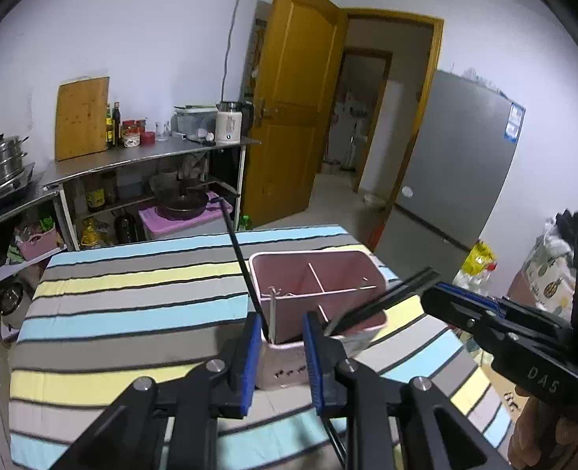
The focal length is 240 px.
- pink utensil holder position in the image: [323, 301]
- distance from the spot at [158, 203] to the spot at [141, 78]: 79.5 centimetres
- the spot at [382, 145] to the wooden door seen at [292, 103] straight line: 166.8 centimetres
- the striped tablecloth seen at [125, 301] observed depth: 31.1 centimetres
- closer one (the spot at [336, 133], the spot at [406, 120]): the spot at [406, 120]
- grey fridge (x, y): [461, 162]
